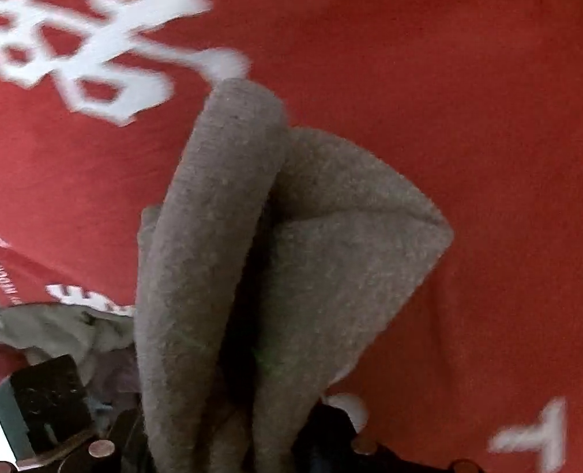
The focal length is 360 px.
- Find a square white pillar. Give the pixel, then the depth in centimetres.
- I can't answer that: there isn't a square white pillar in the photo.
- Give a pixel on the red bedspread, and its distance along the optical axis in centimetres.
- 469,70, 13.6 cm
